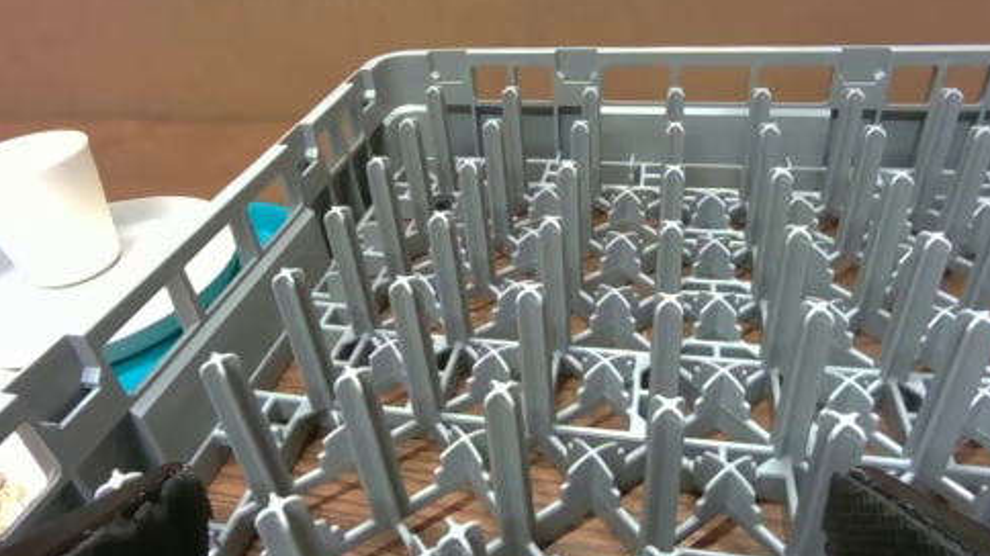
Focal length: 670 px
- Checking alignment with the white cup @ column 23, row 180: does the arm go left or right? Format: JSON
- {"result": "left"}
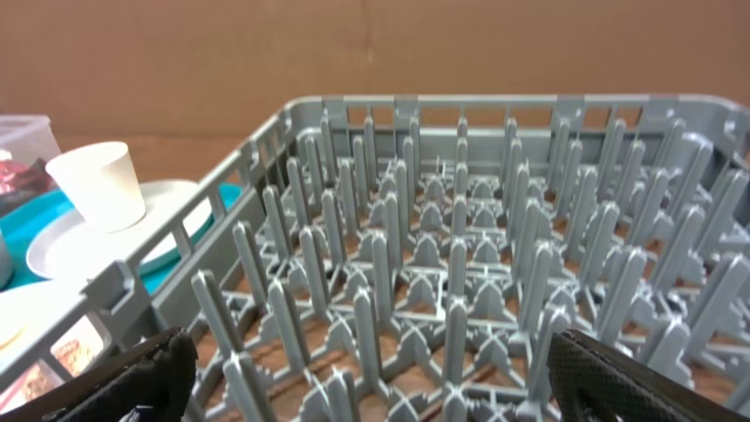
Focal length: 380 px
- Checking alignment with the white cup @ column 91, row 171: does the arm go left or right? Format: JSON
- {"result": "left"}
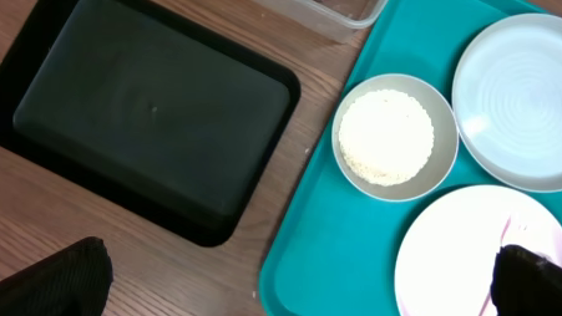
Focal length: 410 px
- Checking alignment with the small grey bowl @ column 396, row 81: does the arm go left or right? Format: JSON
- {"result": "right"}
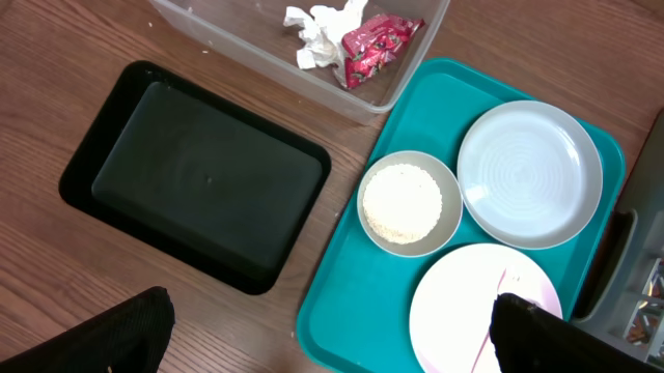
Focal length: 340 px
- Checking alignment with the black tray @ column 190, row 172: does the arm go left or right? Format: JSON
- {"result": "left"}
